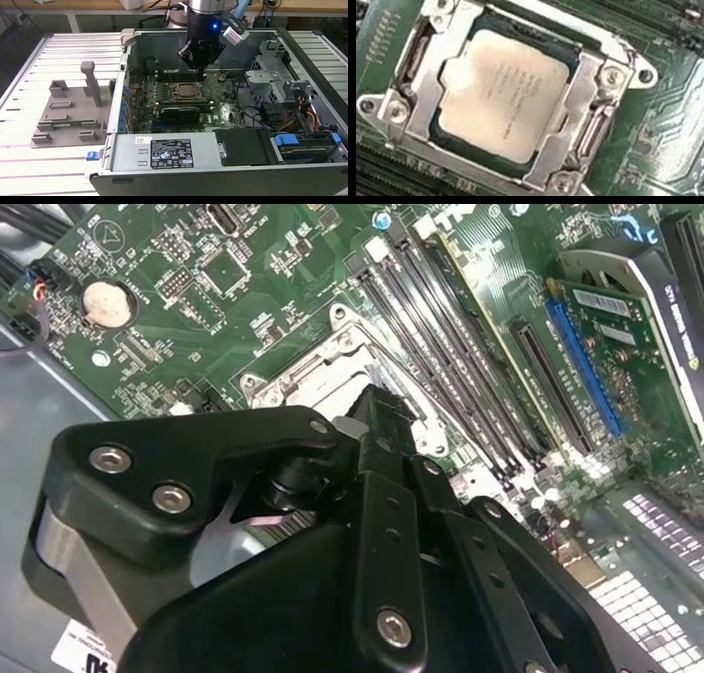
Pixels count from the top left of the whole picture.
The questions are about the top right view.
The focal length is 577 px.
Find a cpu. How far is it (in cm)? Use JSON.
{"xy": [504, 92], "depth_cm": 21.8}
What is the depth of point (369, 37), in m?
0.227
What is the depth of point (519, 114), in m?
0.219
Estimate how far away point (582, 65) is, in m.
0.217
